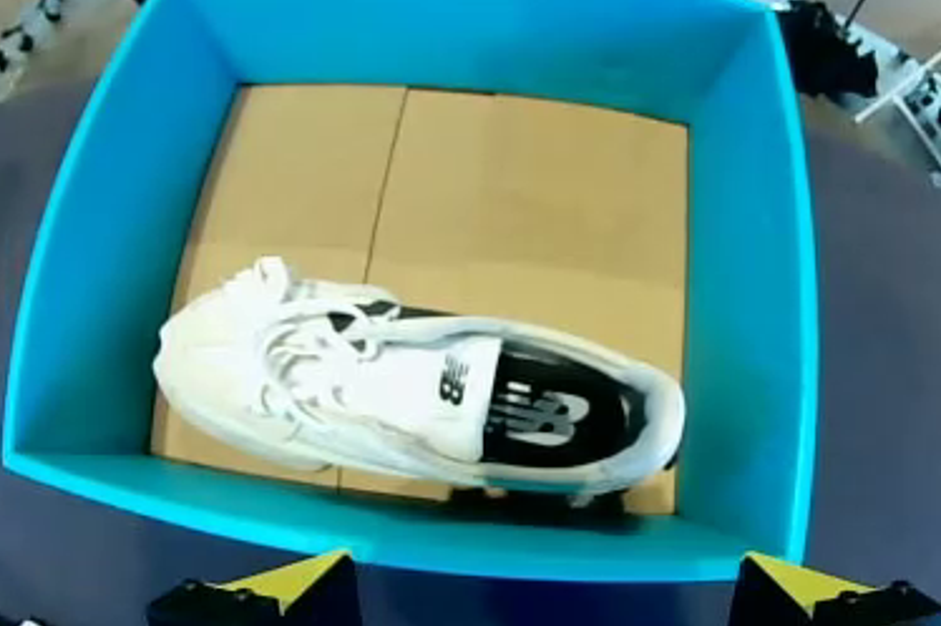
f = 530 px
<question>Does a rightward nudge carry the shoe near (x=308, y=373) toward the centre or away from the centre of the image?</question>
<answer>toward the centre</answer>
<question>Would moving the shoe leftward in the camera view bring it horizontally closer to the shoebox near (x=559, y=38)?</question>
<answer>no</answer>
